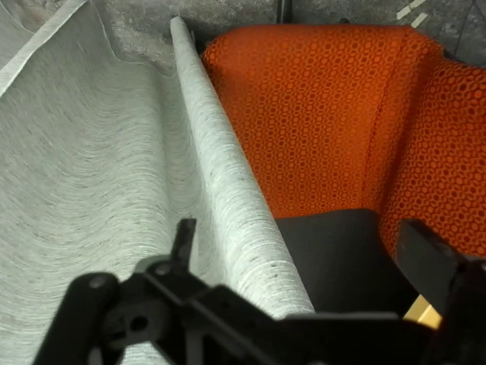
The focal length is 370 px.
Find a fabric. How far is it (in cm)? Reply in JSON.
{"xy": [397, 132], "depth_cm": 76.1}
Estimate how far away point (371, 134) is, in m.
0.816
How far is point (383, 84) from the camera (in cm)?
75.2
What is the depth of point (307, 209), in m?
0.921
